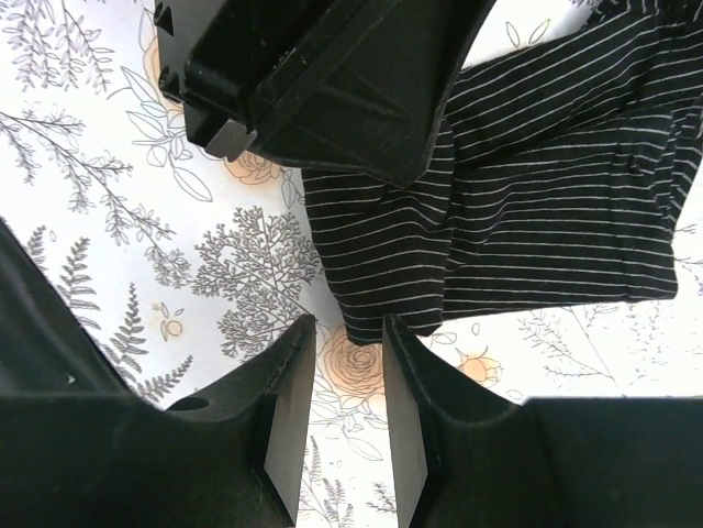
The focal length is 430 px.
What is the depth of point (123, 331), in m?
0.205
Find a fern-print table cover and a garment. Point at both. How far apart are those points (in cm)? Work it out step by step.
Fern-print table cover: pixel (177, 252), depth ≈ 19.5 cm
Garment: pixel (545, 204), depth ≈ 16.5 cm
Offset across the image ≈ 15.4 cm
Depth offset = 19.5 − 16.5 = 3.0 cm
Straight-line distance = √(offset across the image² + depth offset²) = √(15.4² + 3.0²) = 15.7 cm
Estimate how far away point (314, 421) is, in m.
0.213
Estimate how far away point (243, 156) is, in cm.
18.5
